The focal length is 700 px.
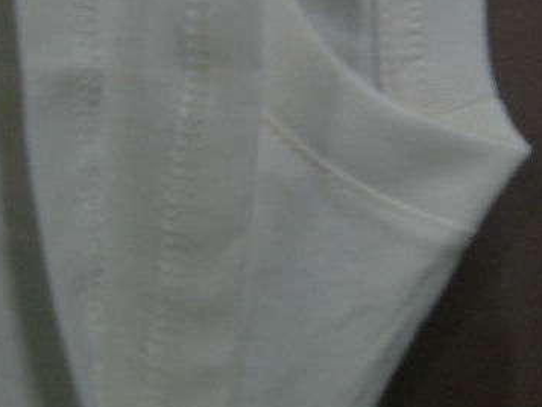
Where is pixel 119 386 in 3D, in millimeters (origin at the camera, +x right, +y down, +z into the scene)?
(-33, 40, 155)

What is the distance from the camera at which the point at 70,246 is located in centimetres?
15.3

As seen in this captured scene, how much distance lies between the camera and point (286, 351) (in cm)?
15.8

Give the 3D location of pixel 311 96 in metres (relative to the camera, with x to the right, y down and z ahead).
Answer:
(0.009, -0.024, 0.158)

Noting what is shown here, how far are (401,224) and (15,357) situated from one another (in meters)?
0.089

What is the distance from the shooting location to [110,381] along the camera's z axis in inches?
6.10

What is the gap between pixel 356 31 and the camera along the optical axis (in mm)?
160

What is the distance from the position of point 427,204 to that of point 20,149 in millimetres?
91

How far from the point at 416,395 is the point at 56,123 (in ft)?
0.335

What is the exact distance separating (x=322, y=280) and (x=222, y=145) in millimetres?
38

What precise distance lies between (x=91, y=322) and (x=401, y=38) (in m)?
0.095

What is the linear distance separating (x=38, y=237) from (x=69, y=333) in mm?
22

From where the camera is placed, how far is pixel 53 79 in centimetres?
15.1

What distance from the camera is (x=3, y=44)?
150mm

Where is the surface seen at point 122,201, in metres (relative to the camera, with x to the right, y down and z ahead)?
(-0.032, -0.001, 0.154)

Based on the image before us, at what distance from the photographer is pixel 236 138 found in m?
0.156

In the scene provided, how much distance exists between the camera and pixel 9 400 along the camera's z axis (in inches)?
6.02

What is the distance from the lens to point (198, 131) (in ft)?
0.508
